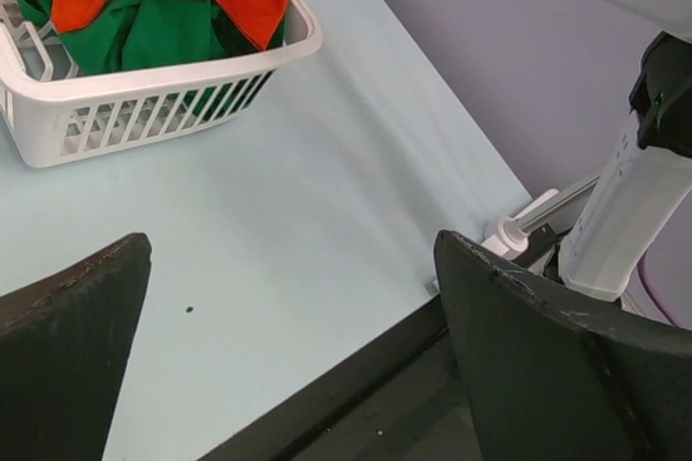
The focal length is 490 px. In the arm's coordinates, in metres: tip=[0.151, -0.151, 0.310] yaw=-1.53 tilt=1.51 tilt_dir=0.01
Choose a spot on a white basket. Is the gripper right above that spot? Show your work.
White basket: at (62, 117)
Going straight down, the gripper lands at: (113, 418)
Gap right in the image ≈ -0.094 m
Gap up in the image ≈ 0.182 m
Image right, in the arm's axes = (cos(yaw), sin(yaw)) = (cos(-1.53), sin(-1.53)) = (0.041, -0.999)
Image up, in the arm's axes = (-sin(yaw), cos(yaw)) = (0.999, 0.041)
Move = gap right × image right + gap up × image up = -0.094 × (0.041, -0.999) + 0.182 × (0.999, 0.041) = (0.178, 0.101) m
Goal = tip + move = (0.151, -0.151) + (0.178, 0.101) = (0.329, -0.050) m
Distance to move = √(0.178² + 0.101²) = 0.205 m
Lined up (within 0.02 m)? 0.205 ≥ 0.02, so no
